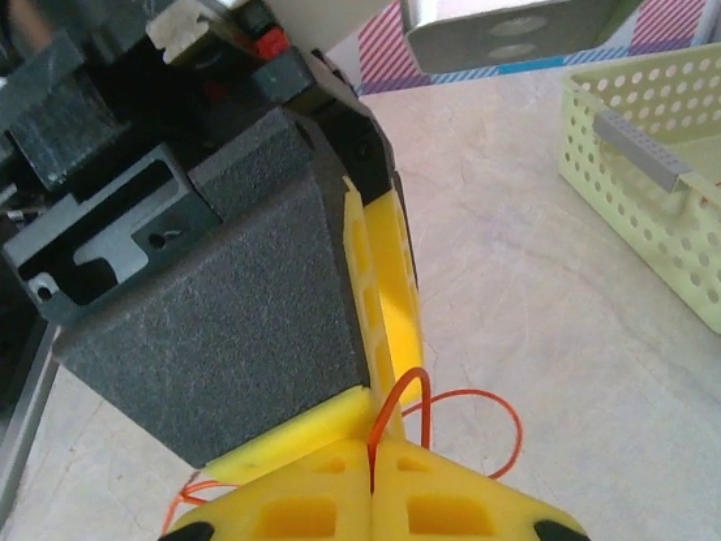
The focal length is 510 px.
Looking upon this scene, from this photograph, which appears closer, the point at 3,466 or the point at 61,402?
the point at 3,466

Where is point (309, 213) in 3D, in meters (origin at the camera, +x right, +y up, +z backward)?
(-0.008, 0.009, -0.078)

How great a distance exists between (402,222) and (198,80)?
7.4 cm

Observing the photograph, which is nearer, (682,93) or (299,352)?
(299,352)

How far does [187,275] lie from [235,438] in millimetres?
29

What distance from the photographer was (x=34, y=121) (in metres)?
0.081

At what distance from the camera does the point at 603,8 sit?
0.292 ft

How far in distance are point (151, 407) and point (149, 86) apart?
0.183 ft

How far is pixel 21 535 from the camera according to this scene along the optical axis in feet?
0.812

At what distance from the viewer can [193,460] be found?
8.9 centimetres

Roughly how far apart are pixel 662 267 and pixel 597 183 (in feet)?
0.267

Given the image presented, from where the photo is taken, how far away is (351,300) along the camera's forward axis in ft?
0.268

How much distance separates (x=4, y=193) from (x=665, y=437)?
0.289 m

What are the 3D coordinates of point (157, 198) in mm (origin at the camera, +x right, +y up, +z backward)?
(-35, 12, -88)

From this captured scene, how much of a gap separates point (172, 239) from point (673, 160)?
0.291 metres

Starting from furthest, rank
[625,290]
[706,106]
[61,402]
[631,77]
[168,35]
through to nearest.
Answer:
[706,106] → [631,77] → [625,290] → [61,402] → [168,35]

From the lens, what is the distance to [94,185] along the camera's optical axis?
3.45 inches

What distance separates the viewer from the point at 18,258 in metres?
0.093

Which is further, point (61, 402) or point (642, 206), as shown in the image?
point (642, 206)

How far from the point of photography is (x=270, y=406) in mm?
85

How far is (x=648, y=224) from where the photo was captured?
32.6 centimetres

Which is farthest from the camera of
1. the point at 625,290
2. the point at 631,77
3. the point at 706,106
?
the point at 706,106

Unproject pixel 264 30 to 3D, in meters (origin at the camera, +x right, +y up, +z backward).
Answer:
(-0.019, 0.047, -0.100)
